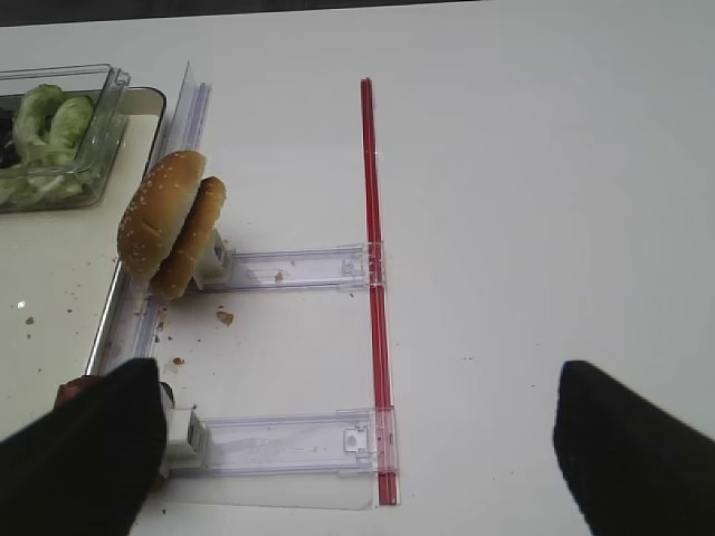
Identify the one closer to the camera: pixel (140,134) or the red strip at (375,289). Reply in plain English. Of pixel (140,134) and the red strip at (375,289), the lower depth value goes to the red strip at (375,289).
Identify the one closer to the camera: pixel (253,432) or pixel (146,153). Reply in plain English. Of pixel (253,432) and pixel (146,153), the lower depth value goes to pixel (253,432).
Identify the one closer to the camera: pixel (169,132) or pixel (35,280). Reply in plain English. Of pixel (169,132) and pixel (35,280), the lower depth value goes to pixel (35,280).
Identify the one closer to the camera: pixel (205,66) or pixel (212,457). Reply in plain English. Of pixel (205,66) and pixel (212,457), the lower depth value goes to pixel (212,457).
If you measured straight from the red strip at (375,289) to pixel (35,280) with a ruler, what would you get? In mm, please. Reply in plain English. The segment joining the red strip at (375,289) and pixel (35,280) has a length of 243 mm.
